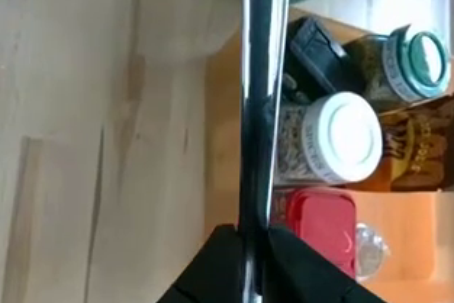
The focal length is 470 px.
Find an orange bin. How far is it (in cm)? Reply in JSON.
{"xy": [450, 267], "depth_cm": 41.7}
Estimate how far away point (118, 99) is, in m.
0.289
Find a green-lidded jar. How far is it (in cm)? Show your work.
Location: (405, 60)
Opposite edges: (365, 78), (447, 51)
Size in the image = √((447 − 365)² + (78 − 51)²) = 86 px
True size ≈ 5.0 cm
Depth = focal length × true size ÷ size in the image = 470 × 5.0 ÷ 86 = 27.3 cm
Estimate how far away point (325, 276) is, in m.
0.078
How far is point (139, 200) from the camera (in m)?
0.290
